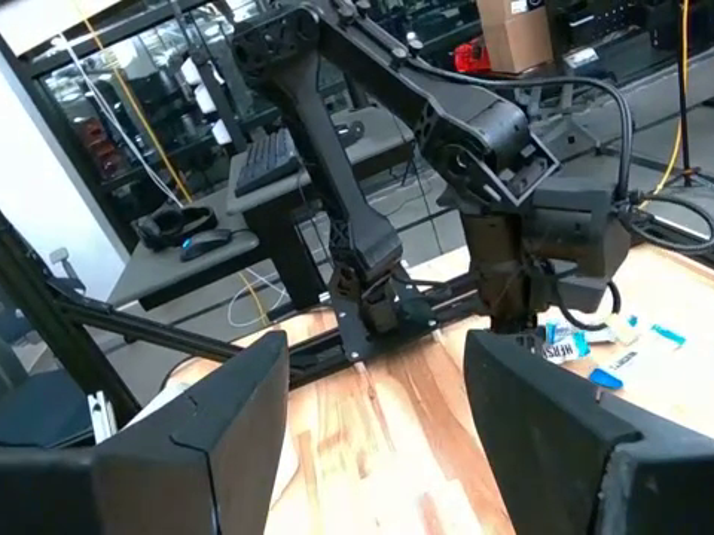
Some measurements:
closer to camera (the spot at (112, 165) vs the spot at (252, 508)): spot at (252, 508)
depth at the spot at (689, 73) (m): 3.50
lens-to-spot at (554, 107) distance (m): 3.05
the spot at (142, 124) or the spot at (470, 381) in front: spot at (470, 381)
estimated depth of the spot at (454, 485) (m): 0.44
